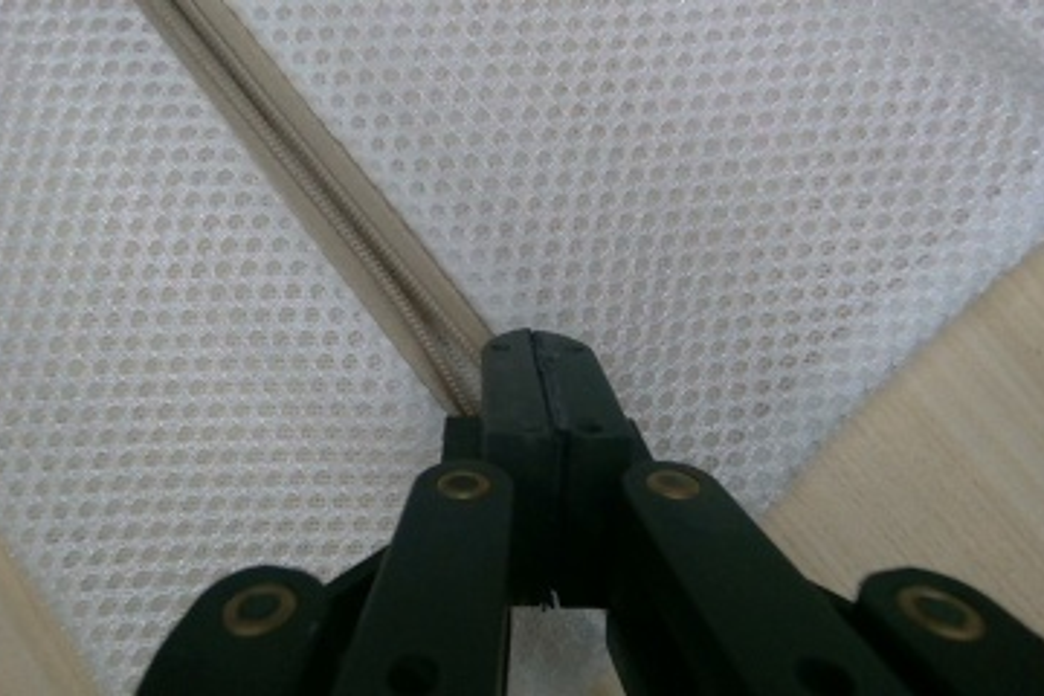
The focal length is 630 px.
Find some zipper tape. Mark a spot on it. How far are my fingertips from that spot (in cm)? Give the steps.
Where the fingertips would meet: at (527, 384), depth ≈ 11.2 cm
Zipper tape: at (332, 204), depth ≈ 11.5 cm
Forward = object depth − fingertip depth = 11.5 − 11.2 = 0.3 cm
Right of the fingertips ≈ -3.5 cm
Down from the fingertips ≈ -3.3 cm
Distance = √(forward² + right² + down²) = √(0.3² + (-3.5)² + (-3.3)²) = 4.8 cm
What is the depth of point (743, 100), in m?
0.12
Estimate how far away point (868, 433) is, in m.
0.11
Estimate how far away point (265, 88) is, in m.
0.12
